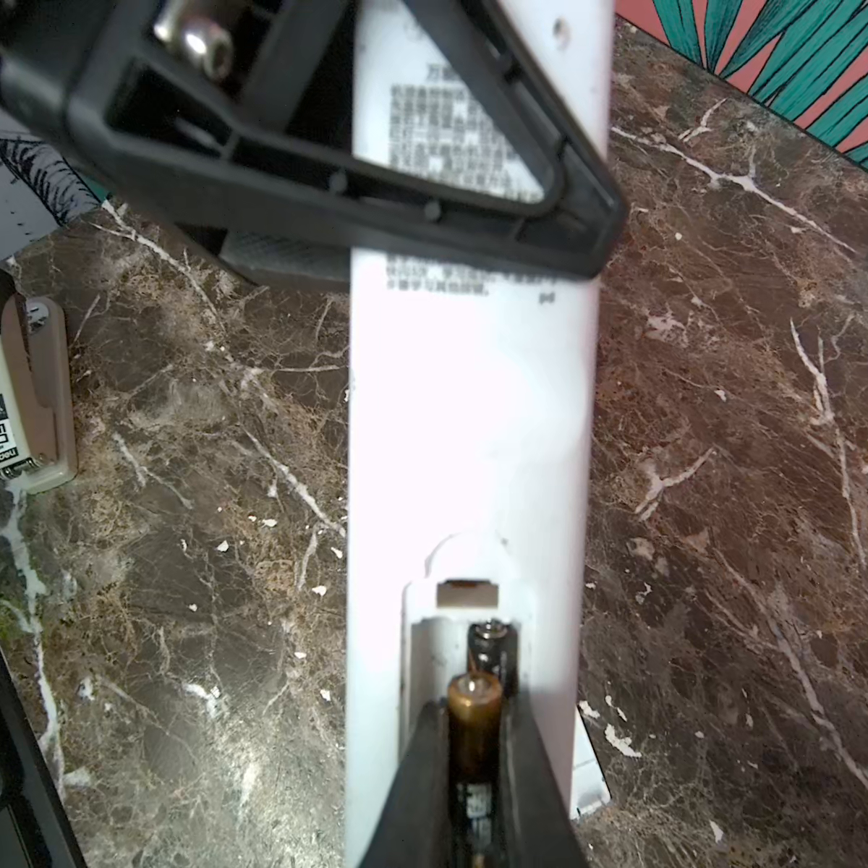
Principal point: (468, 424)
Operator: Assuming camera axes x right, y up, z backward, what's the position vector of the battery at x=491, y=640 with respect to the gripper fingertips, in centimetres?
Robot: (0.5, 1.6, 0.1)
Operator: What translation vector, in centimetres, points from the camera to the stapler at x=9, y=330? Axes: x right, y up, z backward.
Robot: (-30.6, 7.4, -32.3)
